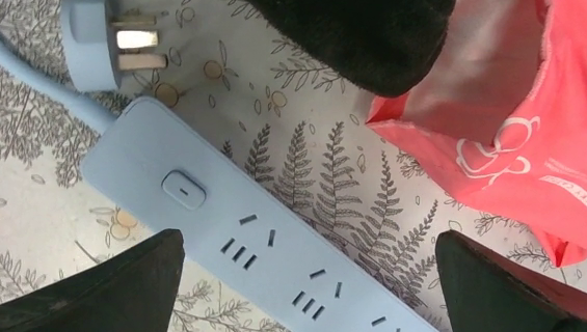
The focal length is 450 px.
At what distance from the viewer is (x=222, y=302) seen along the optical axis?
0.747ft

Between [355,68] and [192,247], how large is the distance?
0.327 feet

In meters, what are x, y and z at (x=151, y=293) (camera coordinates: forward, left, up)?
(0.120, 0.038, -0.034)

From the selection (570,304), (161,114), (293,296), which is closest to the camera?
(570,304)

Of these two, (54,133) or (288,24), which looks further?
(54,133)

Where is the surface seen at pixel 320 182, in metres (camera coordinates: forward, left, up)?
(0.231, -0.014, -0.008)

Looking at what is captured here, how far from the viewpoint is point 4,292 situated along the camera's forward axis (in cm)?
20.5

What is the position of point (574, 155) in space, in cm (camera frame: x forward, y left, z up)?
(19.8, -12.7, 0.5)

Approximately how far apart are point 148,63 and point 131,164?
43mm

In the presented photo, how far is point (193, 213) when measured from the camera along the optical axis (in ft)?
0.625

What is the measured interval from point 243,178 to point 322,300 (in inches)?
2.71

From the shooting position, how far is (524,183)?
21.3 cm

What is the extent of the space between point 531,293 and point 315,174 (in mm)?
149

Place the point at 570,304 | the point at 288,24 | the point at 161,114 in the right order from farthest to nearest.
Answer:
the point at 161,114 → the point at 288,24 → the point at 570,304

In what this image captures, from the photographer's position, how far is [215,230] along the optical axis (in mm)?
193

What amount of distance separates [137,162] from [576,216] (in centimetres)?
21.1

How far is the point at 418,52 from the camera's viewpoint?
0.171 metres

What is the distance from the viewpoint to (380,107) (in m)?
0.220

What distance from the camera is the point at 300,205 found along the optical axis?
230 millimetres

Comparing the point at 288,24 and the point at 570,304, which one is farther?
the point at 288,24

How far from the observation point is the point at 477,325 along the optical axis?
0.359 ft

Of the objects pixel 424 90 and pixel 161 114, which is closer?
pixel 161 114

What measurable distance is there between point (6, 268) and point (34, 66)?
0.090 metres
